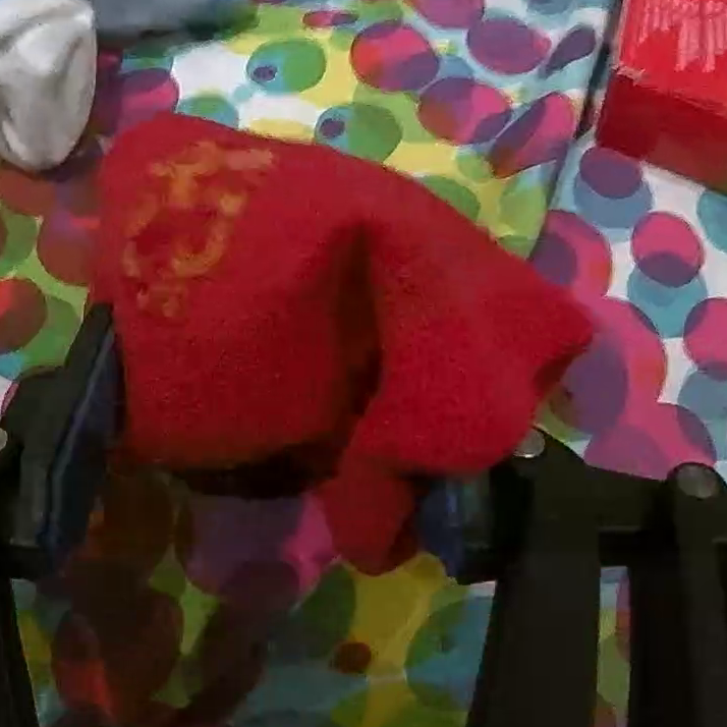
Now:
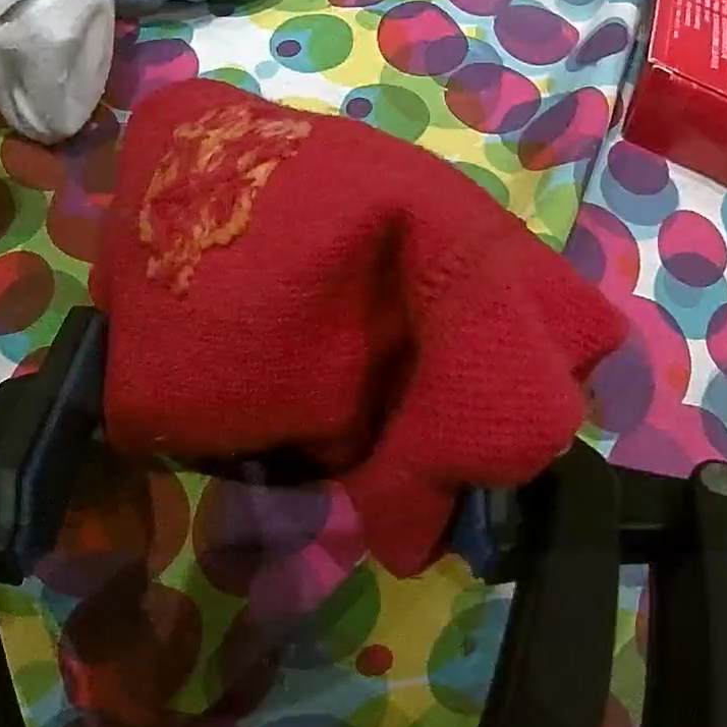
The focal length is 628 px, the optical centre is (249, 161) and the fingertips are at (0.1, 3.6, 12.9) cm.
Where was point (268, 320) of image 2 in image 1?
[247, 338]
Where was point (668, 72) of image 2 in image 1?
[633, 77]
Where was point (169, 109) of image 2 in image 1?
[147, 142]
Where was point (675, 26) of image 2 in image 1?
[642, 31]
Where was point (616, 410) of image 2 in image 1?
[591, 411]
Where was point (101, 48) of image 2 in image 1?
[83, 79]
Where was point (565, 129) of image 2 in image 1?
[531, 135]
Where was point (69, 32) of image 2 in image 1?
[52, 65]
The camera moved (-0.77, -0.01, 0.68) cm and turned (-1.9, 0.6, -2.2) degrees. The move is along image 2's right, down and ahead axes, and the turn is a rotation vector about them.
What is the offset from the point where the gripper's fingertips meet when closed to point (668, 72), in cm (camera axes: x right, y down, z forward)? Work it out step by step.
In image 1: (633, 77)
Lens distortion: too large to triangulate
Depth by eye ≈ 13.4 cm
Right of the camera ≈ 10.8 cm
Down from the camera ≈ -2.3 cm
From the fingertips = (right, down, depth) - fingertips = (10.8, -2.3, 13.4) - (0.1, 3.6, 12.9) = (10.7, -5.9, 0.5) cm
Between the fingers? no
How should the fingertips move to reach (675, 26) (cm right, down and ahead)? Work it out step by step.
In image 1: (642, 31)
Lens distortion: too large to triangulate
Depth by eye ≈ 14.3 cm
Right of the camera ≈ 11.9 cm
Down from the camera ≈ -3.8 cm
From the fingertips = (right, down, depth) - fingertips = (11.9, -3.8, 14.3) - (0.1, 3.6, 12.9) = (11.8, -7.4, 1.4) cm
Between the fingers? no
